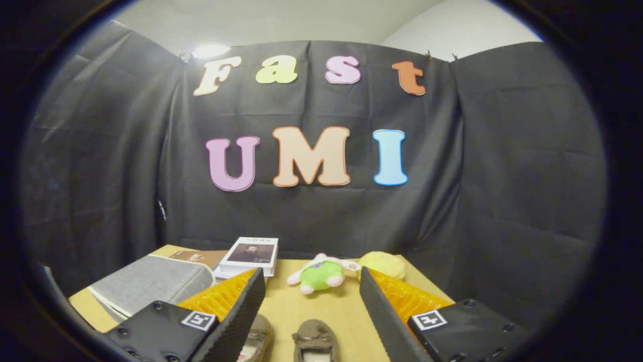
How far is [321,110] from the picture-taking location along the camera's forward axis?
96.5 centimetres

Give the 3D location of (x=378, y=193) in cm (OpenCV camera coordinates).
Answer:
(28.5, 6.7, 96.9)

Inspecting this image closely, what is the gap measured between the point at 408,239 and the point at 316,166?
2.104ft

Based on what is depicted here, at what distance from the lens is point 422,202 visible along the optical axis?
938 mm

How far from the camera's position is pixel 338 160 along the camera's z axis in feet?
3.174

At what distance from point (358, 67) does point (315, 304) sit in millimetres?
1279

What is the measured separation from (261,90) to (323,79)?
1.110 feet

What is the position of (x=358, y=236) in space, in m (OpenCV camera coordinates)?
(0.186, 0.314, 0.956)

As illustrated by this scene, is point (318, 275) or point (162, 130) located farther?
point (162, 130)

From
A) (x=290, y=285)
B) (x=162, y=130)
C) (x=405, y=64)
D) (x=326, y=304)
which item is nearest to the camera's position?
(x=326, y=304)

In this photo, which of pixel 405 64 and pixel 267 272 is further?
pixel 405 64

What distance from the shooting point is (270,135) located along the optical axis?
958 mm

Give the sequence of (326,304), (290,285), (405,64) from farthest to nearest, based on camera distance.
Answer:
(405,64), (290,285), (326,304)

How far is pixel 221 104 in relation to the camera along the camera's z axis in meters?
0.946

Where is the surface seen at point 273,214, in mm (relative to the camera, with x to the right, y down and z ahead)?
(-240, 191, 969)

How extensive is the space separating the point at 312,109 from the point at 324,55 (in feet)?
1.446

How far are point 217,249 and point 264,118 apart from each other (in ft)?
2.790

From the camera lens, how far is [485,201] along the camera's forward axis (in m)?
0.759

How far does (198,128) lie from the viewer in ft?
3.089

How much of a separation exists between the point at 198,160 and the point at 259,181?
0.390 m

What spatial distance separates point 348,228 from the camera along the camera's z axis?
0.966 metres

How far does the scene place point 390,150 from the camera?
970 millimetres

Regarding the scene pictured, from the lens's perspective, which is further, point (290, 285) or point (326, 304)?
point (290, 285)
